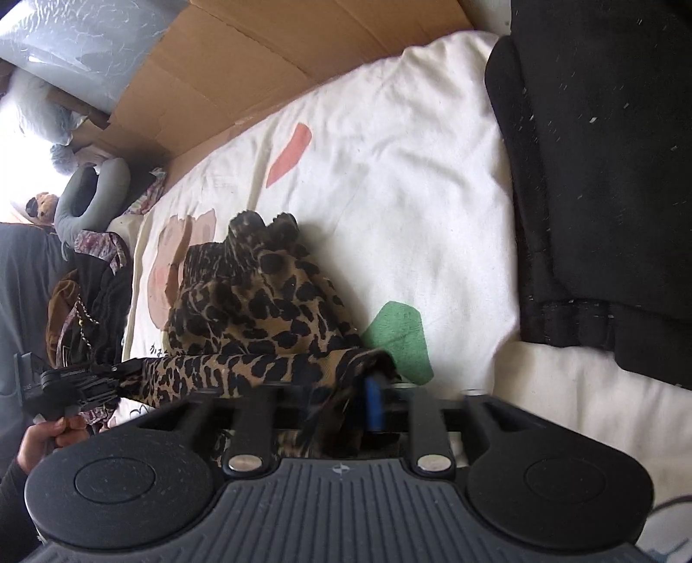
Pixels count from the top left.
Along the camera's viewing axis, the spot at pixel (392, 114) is 23 centimeters out.
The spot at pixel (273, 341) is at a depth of 22 centimeters.
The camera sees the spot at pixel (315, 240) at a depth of 25 centimeters.
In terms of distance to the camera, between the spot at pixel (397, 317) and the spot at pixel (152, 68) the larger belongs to the spot at pixel (152, 68).
